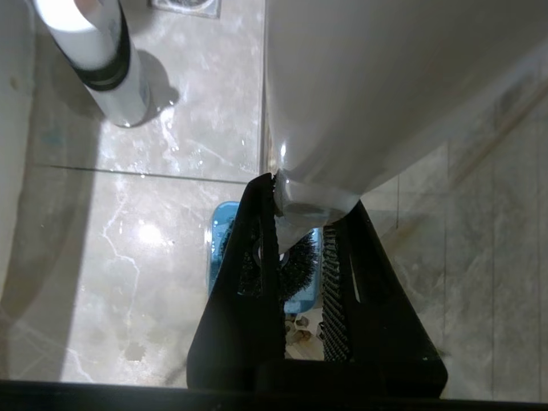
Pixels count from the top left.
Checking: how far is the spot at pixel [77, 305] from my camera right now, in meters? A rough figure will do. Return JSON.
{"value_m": 0.46}
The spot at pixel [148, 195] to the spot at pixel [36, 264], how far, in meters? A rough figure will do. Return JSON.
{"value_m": 0.16}
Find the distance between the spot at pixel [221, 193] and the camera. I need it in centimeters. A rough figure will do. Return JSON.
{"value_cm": 52}
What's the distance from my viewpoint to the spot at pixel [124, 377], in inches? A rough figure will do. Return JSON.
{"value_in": 18}
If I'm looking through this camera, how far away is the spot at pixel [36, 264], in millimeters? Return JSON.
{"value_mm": 458}
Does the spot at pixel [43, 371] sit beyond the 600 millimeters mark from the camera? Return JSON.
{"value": false}
